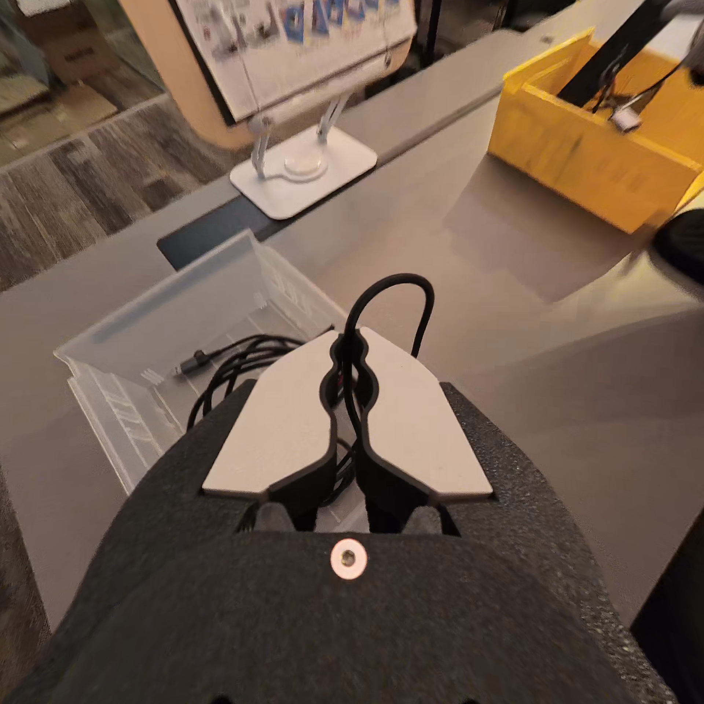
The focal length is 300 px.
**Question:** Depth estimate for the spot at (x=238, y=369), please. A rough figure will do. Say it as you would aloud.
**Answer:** Twenty-four centimetres

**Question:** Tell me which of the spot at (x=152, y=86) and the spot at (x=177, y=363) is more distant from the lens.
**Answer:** The spot at (x=152, y=86)

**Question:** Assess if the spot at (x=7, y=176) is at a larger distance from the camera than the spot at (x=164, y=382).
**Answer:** Yes

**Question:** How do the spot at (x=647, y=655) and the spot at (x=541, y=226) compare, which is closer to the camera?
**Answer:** The spot at (x=647, y=655)

